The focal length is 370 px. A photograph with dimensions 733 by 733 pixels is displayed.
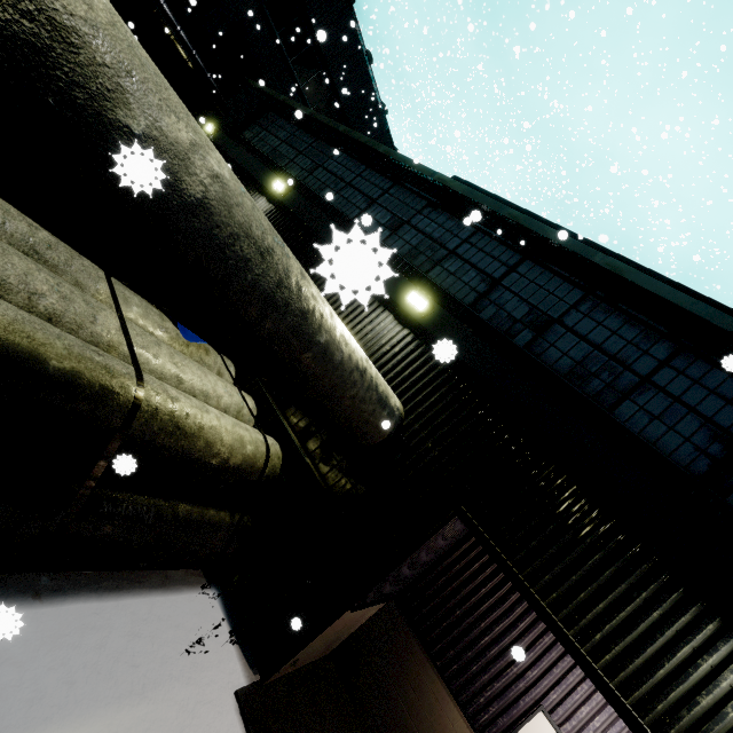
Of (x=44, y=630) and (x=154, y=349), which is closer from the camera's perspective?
(x=44, y=630)

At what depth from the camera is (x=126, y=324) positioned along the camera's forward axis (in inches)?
176

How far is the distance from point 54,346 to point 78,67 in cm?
238

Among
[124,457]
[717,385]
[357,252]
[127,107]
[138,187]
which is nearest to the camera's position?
[357,252]

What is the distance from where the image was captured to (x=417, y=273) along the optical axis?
704cm

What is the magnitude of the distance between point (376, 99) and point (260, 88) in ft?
36.2

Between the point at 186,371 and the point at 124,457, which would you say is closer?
the point at 124,457

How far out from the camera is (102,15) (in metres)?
1.60

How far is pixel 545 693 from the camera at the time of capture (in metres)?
5.30

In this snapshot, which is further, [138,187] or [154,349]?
[154,349]

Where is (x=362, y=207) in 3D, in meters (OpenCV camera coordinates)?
(-0.10, -3.77, 8.72)

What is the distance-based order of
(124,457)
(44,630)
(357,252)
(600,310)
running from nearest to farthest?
(357,252) < (124,457) < (44,630) < (600,310)

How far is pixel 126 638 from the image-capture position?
151 inches

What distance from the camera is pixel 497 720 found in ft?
17.5

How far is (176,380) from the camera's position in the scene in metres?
5.05

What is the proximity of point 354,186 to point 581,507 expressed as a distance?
838cm

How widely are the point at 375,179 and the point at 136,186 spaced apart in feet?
28.0

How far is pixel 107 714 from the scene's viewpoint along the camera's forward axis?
324 cm

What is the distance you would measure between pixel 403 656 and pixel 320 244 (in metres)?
8.14

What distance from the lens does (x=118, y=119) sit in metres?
1.69

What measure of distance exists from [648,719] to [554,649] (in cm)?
211

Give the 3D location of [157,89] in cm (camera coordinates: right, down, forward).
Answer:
(-105, -139, 184)

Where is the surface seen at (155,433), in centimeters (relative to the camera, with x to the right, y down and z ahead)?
(-225, 71, 390)
